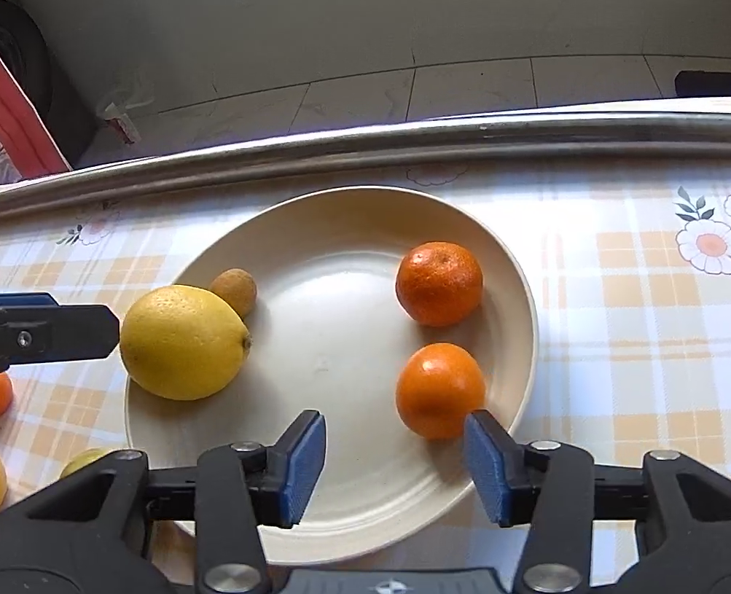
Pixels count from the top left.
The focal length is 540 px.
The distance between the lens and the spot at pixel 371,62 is 52.5 inches.
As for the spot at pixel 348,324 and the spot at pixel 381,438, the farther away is the spot at pixel 348,324.
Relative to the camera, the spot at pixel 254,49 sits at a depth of 52.9 inches.
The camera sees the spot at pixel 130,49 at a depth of 54.1 inches.
